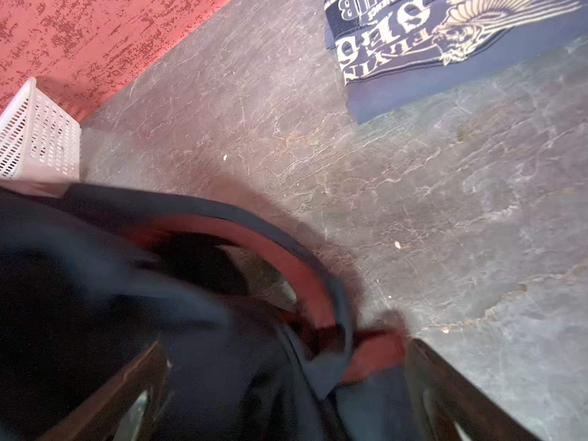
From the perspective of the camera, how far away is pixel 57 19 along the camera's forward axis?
40.4cm

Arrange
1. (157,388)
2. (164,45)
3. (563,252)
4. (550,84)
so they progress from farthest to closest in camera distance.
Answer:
(164,45)
(550,84)
(563,252)
(157,388)

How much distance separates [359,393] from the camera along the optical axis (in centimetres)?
18.9

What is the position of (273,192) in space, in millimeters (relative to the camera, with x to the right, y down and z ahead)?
(-24, -30, 280)

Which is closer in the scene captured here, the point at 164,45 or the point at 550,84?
the point at 550,84

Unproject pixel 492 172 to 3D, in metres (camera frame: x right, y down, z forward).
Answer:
(0.150, -0.034, 0.195)

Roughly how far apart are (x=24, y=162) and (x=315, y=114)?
489mm

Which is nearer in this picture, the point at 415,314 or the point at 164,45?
the point at 415,314

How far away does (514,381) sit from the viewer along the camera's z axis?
16.6cm

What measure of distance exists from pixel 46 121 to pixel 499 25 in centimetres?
70.6

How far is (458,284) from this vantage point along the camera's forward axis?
0.189 meters

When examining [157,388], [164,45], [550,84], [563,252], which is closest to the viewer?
[157,388]

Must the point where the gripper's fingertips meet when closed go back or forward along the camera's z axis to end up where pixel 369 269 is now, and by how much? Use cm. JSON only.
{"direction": "forward", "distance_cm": 12.2}

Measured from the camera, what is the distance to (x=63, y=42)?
437 mm

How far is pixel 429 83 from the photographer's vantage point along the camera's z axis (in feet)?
0.678

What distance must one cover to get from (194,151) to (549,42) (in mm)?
372

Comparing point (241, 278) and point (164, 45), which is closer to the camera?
point (241, 278)

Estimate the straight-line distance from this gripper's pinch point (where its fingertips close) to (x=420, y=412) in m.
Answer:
0.051

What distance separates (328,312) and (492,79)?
0.731ft

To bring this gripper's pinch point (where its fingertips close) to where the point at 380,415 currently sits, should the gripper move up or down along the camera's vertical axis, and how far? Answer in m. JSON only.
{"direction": "down", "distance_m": 0.081}

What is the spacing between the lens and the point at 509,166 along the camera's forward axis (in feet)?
0.628

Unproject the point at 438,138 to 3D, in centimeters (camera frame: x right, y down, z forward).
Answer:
(12.3, -6.6, 21.6)

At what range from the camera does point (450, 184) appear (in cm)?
20.5

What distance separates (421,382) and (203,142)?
14.08 inches

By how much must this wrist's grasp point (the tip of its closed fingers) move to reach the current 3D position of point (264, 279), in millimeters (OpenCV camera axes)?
(-26, 9, 164)

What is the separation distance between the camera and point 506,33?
0.181 m

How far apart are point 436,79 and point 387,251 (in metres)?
0.137
